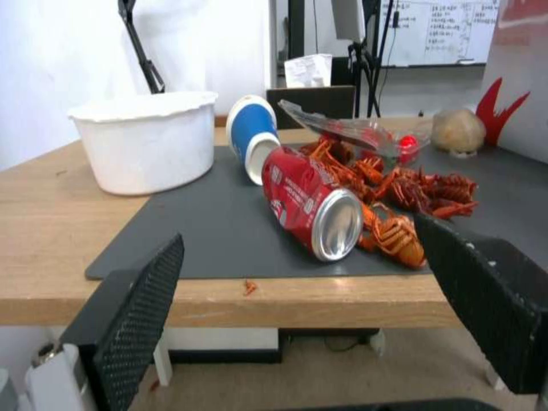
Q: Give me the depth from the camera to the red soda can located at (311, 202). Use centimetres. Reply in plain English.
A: Looks like 25.3 cm.
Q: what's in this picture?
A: A robot gripper faces a wooden table with a dark mat holding a red soda can, a blue and white paper cup, a pile of crayfish-like shells, a clear plastic item and a white tub, with a whiteboard behind.
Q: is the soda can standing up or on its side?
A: The soda can is lying on its side.
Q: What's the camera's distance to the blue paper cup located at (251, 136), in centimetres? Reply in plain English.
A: Close to 40.9 cm.
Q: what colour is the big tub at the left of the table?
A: The tub is white.
